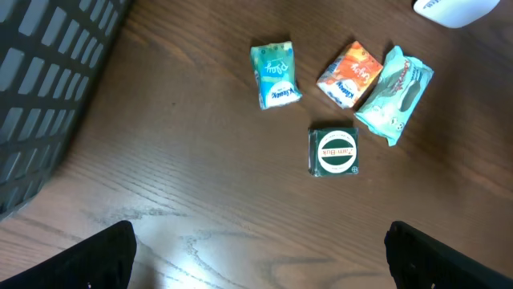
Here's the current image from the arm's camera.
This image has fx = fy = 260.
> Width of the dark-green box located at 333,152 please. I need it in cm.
6.7 cm wide.
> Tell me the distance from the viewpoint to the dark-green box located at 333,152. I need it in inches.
Around 13.4 in.
